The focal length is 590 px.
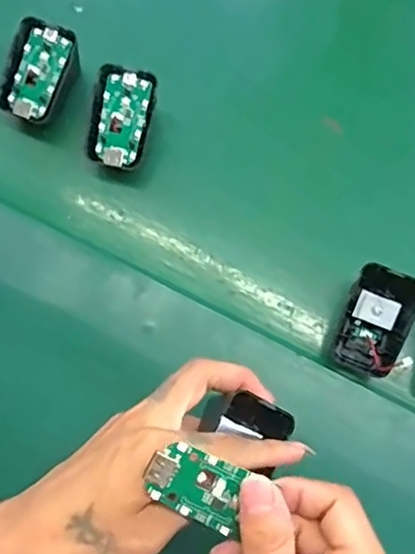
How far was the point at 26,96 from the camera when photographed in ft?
1.455

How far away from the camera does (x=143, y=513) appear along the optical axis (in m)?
0.270

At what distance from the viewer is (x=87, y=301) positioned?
413 mm

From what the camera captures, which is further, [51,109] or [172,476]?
[51,109]

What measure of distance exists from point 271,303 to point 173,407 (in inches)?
5.60

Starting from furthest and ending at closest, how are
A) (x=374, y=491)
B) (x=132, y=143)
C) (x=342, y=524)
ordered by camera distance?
1. (x=132, y=143)
2. (x=374, y=491)
3. (x=342, y=524)

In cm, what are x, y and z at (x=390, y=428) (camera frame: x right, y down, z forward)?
(12.1, 10.1, 38.1)

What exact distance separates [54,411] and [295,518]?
190 mm

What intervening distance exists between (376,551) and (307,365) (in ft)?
0.520

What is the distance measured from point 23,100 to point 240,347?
235 mm

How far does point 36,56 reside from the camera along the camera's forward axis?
0.443 metres

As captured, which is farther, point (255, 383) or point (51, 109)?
point (51, 109)

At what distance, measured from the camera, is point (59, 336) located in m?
0.408

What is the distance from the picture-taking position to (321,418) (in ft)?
1.292

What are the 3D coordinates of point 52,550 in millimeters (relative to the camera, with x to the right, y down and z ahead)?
(-69, 123, 263)

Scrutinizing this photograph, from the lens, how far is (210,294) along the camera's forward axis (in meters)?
0.415

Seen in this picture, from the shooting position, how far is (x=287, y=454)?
0.978 feet

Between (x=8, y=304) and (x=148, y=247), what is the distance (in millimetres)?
103

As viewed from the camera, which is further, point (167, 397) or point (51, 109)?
point (51, 109)

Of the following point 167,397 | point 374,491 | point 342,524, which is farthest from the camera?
point 374,491

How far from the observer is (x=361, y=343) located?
0.396 metres

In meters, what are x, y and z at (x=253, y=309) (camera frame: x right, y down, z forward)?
(0.033, 0.024, 0.414)

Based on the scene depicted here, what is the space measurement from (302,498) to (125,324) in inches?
7.21
